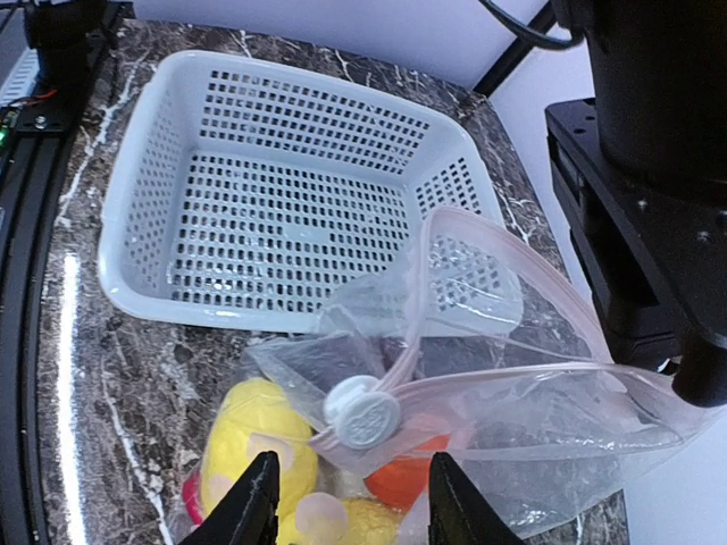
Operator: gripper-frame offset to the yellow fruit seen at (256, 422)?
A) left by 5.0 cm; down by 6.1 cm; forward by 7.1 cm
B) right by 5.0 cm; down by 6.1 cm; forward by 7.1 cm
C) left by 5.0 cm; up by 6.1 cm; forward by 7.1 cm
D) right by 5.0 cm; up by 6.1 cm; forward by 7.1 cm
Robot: A
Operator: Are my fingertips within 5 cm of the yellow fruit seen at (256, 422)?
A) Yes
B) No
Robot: B
